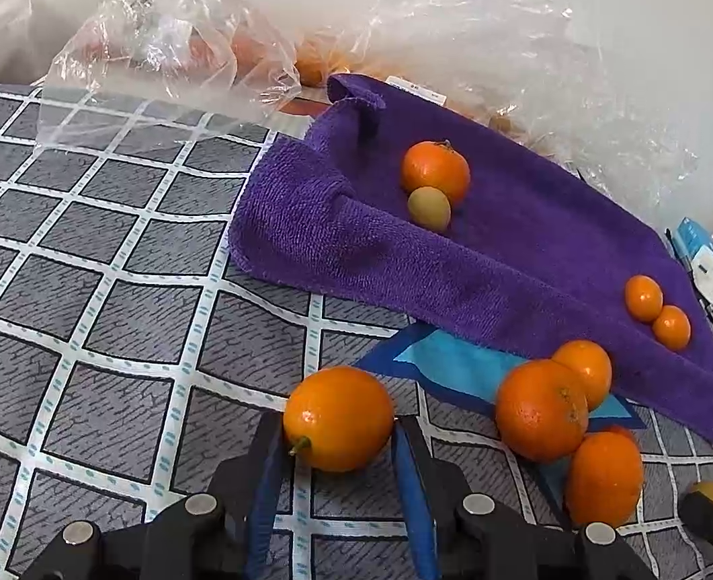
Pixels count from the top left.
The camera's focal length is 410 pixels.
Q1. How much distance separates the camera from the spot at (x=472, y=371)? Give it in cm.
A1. 16.8 centimeters

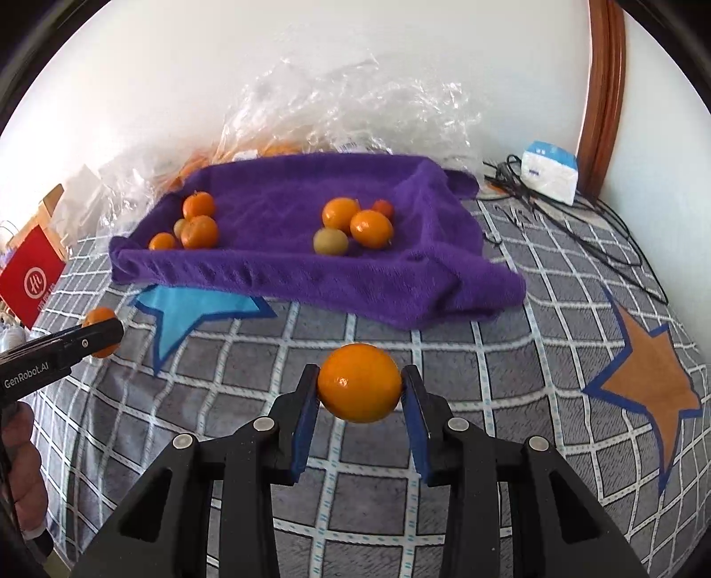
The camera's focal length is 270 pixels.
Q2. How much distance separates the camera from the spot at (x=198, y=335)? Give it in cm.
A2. 18.1 centimeters

